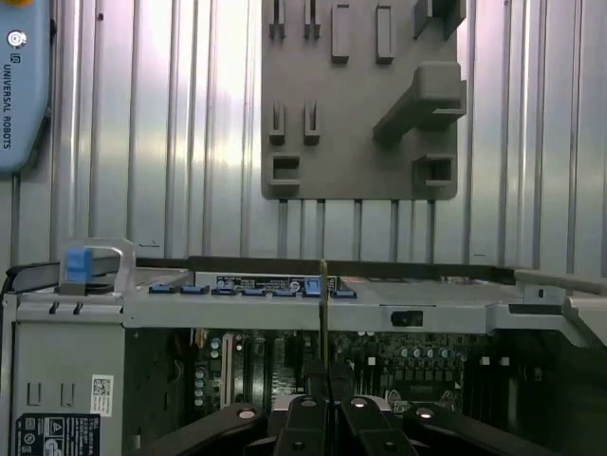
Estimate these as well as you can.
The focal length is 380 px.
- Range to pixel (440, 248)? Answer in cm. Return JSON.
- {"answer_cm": 40.3}
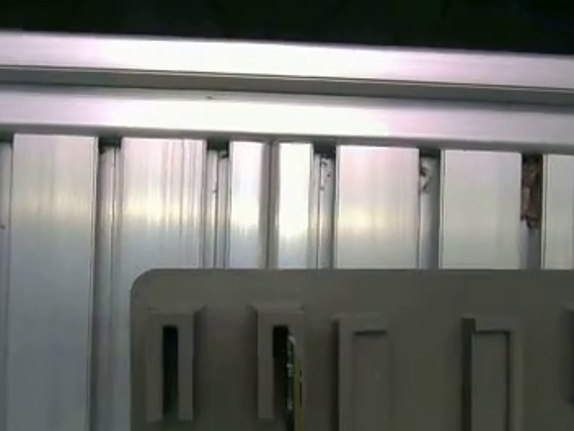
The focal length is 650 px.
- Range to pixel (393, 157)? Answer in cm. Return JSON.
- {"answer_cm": 24.8}
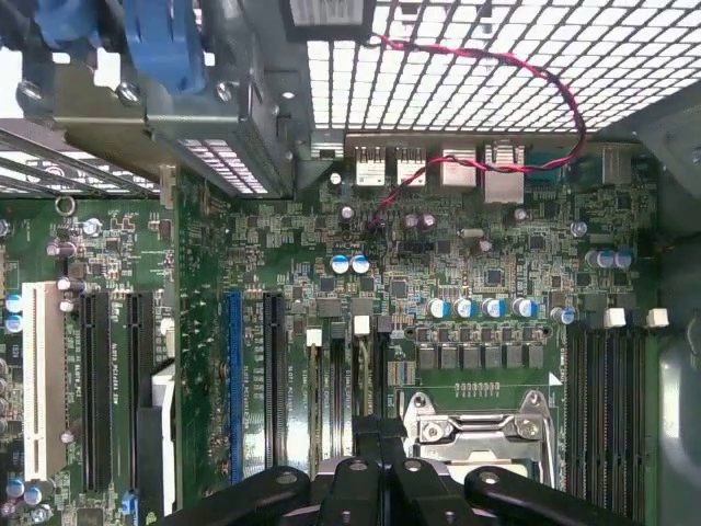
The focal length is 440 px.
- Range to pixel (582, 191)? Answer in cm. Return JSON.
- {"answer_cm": 20.3}
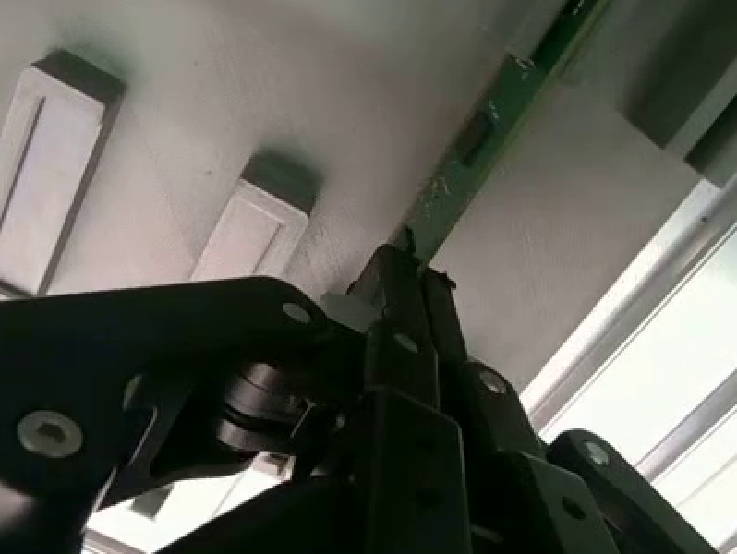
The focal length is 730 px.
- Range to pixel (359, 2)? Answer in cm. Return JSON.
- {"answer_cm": 15.2}
